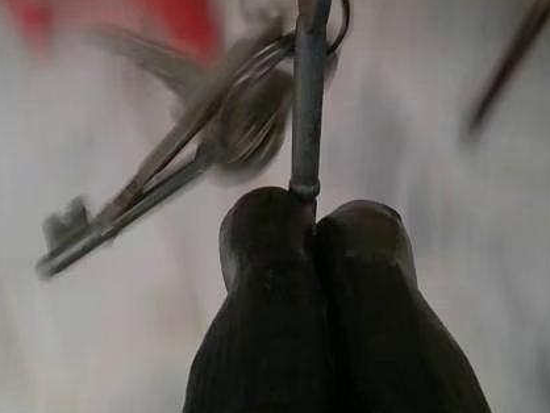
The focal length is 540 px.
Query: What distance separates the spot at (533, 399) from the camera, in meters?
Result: 0.638
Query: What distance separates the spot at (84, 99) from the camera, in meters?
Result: 0.827
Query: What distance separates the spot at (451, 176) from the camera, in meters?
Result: 0.712
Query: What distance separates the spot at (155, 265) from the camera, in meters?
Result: 0.742
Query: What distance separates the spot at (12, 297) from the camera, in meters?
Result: 0.776
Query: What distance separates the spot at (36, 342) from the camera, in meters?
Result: 0.752
